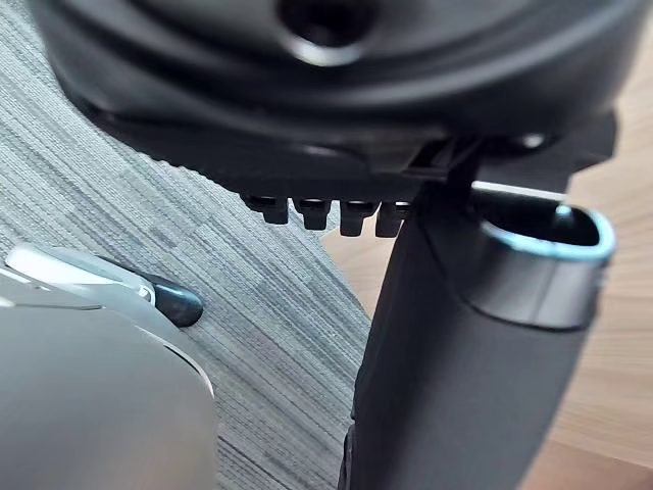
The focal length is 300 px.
From the lens, the spot at pixel (322,323) is about 66.3 centimetres away.
Comparing how far the spot at pixel (154,437) and the spot at pixel (66,223) are from the camera, the farther is the spot at pixel (66,223).
Relative to the camera, the spot at pixel (500,157) sits at a depth of 4.5 centimetres.
From the camera, the spot at pixel (178,172) is more distant than the spot at pixel (394,207) by 47.1 centimetres.
In the real scene, the spot at pixel (66,223) and the spot at pixel (178,172) are separated by 19.4 centimetres, point to point.
In the real scene, the spot at pixel (154,437) and the spot at pixel (322,323) are separated by 55.1 centimetres, point to point.
The Euclidean distance from the spot at pixel (506,373) to the spot at pixel (500,157) measures 3.1 centimetres.
The spot at pixel (506,373) sits 4.2 centimetres from the camera.
